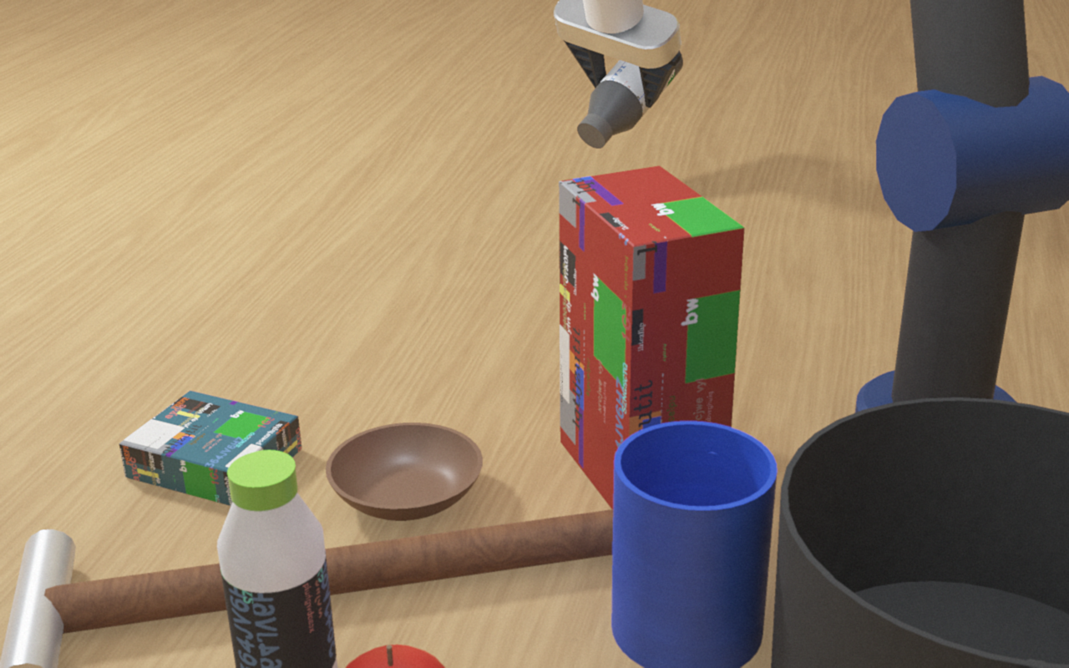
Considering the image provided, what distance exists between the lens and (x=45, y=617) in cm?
66.0

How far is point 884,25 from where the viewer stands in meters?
1.751

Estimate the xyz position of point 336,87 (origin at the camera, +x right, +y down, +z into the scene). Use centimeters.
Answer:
(-23.1, -28.8, 153.7)

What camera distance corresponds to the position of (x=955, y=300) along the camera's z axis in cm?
74.9

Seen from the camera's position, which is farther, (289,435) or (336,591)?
(289,435)

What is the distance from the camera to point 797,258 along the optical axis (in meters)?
1.091

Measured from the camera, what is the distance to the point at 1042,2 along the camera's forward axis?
1.849m

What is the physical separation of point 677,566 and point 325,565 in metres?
0.165

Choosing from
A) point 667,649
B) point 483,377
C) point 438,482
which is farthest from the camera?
point 483,377

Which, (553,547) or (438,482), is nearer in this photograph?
(553,547)

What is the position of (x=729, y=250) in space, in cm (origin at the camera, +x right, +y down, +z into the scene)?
(10.4, -4.4, 70.0)

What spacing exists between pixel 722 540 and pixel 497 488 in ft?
0.713

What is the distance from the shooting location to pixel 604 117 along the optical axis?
1178 millimetres

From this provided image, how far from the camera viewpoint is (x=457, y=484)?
2.592 feet

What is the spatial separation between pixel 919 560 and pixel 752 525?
13.7 centimetres

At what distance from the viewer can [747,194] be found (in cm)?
122.1

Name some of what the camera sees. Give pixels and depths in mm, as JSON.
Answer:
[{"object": "bowl", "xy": [404, 470], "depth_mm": 810}]

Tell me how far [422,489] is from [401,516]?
47 millimetres
